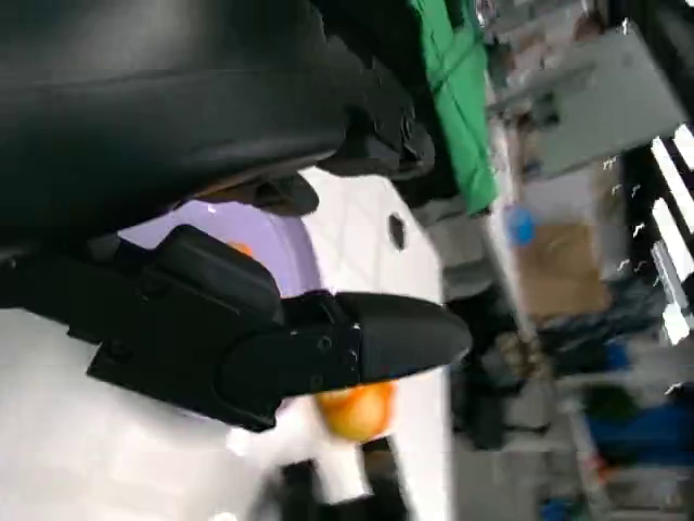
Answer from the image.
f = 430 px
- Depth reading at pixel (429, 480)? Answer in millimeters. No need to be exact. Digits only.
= 566
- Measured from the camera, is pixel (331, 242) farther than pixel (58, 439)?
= yes
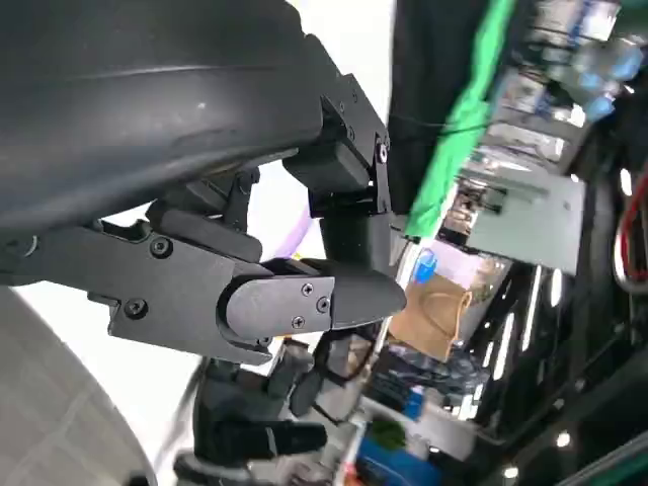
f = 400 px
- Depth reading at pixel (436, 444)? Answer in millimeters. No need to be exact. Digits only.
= 5084
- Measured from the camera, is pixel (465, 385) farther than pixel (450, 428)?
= no
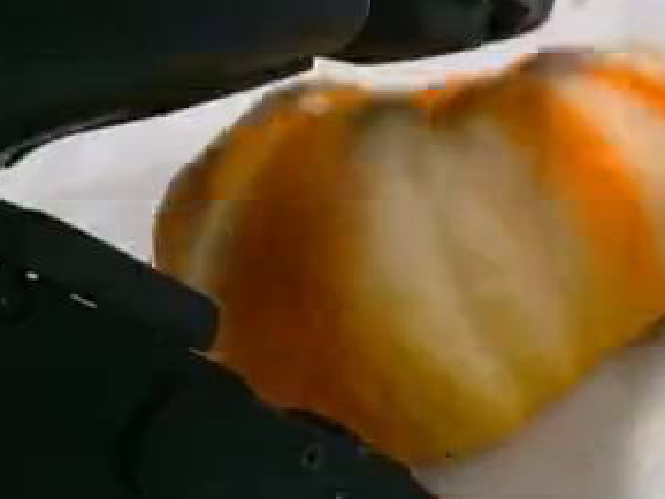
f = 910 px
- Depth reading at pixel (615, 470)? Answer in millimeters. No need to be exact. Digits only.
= 146
